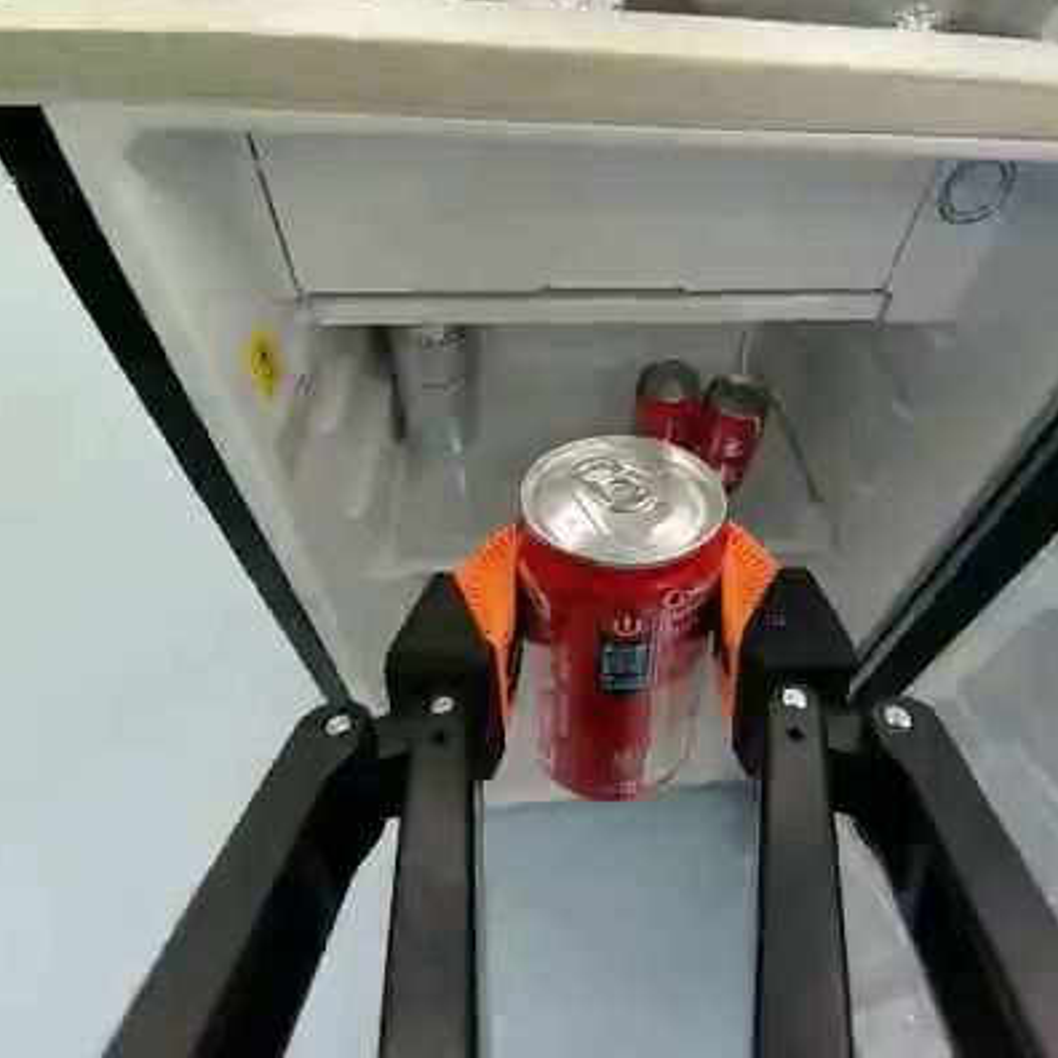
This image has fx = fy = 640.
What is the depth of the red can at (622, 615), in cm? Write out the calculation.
Real size ≈ 10.9 cm
Endpoints: (622, 436), (622, 797)
Apparent size = 797 - 436 = 361 px
Depth = focal length · real size / apparent size = 640 · 10.9 / 361 = 19.3 cm
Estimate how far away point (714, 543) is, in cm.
15.7
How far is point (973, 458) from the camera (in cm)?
37.1
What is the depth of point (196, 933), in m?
0.087
